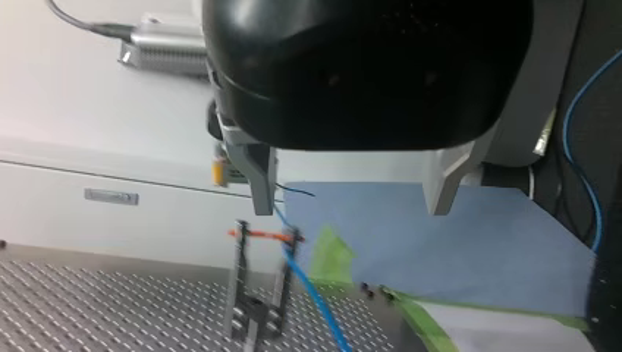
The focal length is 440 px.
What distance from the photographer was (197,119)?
1.30 m

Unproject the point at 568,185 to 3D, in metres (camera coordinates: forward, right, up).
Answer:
(1.066, 0.601, 0.010)

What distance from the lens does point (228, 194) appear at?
1090mm

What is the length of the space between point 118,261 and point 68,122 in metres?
0.82

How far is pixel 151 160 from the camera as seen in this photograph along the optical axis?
4.205 ft

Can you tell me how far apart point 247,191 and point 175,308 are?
61.3 centimetres

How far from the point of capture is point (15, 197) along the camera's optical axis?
1.02m

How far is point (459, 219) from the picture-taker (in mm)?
1030

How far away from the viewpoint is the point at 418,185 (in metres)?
1.16

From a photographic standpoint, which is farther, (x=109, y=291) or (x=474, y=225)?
(x=474, y=225)

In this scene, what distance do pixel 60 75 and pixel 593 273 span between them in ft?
4.32

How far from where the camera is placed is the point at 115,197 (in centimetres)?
105.2

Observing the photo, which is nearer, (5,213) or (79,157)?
(5,213)

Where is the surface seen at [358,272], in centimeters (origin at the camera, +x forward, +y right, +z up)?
(82.6, 7.9, -15.3)

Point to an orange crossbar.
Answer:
[263,233]

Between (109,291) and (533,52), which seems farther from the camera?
(533,52)

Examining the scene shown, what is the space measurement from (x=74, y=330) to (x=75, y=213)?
71.6 cm

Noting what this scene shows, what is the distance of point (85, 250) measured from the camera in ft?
3.48
